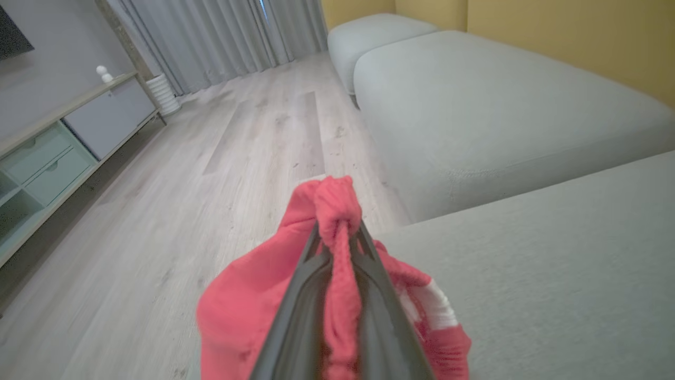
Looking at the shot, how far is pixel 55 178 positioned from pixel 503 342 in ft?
6.877

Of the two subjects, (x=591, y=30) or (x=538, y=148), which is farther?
(x=591, y=30)

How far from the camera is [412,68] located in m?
0.927

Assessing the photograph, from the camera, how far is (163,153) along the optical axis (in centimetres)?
194.3

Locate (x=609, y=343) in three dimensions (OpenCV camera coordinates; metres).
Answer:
(0.255, 0.134, 0.225)

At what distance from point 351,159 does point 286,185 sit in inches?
13.44

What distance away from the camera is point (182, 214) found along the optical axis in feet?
4.188

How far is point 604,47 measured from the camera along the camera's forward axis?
65.7cm

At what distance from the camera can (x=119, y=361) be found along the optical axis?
0.773m

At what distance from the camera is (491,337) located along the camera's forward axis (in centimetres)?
25.8

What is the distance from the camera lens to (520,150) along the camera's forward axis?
1.682 feet

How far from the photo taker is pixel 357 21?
6.488 feet

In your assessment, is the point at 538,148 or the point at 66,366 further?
the point at 66,366

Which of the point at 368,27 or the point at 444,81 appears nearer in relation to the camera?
the point at 444,81

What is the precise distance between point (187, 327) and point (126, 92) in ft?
7.009

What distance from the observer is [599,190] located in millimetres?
365

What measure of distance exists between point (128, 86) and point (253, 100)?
1.000 m

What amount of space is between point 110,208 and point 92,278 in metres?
0.583

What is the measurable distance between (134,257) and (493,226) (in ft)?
4.502

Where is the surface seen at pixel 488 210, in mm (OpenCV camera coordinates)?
(232, 15, 394)

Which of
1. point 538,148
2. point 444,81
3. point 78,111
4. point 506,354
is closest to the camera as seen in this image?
point 506,354

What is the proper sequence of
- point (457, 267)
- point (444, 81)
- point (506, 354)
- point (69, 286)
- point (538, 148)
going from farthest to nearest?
point (69, 286), point (444, 81), point (538, 148), point (457, 267), point (506, 354)

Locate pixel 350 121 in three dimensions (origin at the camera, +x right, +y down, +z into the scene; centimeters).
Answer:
(8.0, -48.7, 157.2)
